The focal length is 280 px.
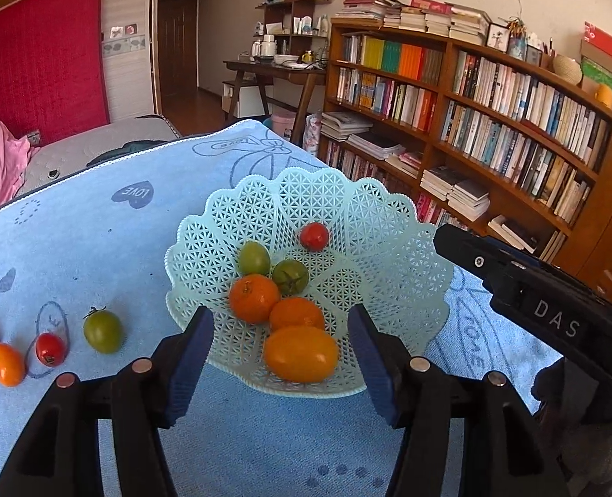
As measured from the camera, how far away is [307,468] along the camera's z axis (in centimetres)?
13.9

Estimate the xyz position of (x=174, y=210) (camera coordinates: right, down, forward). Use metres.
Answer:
(-0.158, -0.046, 0.309)

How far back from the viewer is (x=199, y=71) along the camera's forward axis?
419.6 centimetres

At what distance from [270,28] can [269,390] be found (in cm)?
278.3

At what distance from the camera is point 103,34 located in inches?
66.79

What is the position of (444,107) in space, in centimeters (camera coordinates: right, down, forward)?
(67.8, -65.8, 109.0)

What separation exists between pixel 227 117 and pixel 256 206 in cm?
302.7

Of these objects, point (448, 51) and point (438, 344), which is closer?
point (438, 344)

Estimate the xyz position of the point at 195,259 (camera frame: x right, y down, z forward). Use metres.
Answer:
(-0.091, 0.010, 0.218)

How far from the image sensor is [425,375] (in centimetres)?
7.1

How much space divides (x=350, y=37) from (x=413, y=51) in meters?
0.485

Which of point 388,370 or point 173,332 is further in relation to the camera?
point 173,332

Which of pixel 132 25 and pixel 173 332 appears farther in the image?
pixel 132 25

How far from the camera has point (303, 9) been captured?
1.603 metres

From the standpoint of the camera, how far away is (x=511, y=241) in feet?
3.461

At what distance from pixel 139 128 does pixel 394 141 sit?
5.495 ft

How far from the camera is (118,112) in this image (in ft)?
7.601

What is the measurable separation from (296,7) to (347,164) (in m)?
1.358

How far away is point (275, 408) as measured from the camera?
168 mm

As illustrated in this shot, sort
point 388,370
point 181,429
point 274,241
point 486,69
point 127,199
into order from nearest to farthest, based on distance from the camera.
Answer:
point 388,370
point 181,429
point 274,241
point 127,199
point 486,69

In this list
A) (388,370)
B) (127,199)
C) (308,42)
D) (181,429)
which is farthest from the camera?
(308,42)

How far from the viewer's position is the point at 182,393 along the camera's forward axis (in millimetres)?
73

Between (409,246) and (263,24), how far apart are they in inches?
107.66
